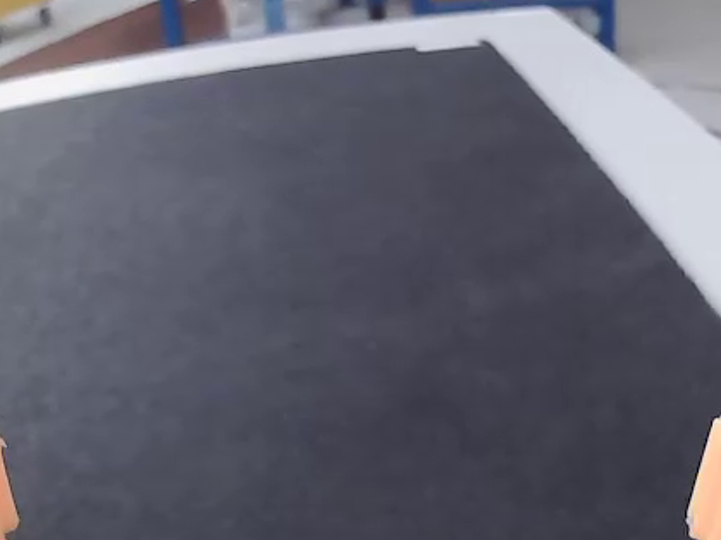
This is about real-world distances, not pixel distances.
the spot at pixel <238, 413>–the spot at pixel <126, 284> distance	158 millimeters
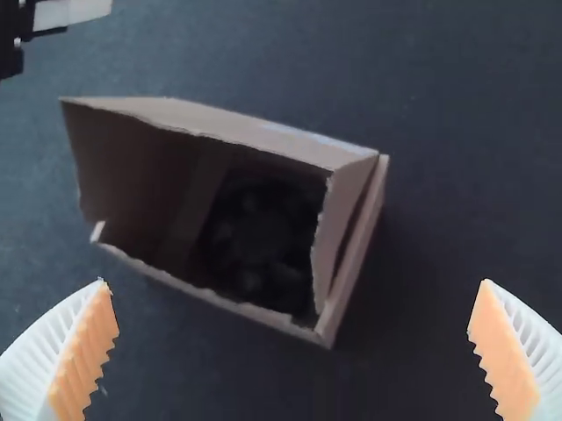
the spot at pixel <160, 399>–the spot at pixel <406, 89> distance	353 millimeters
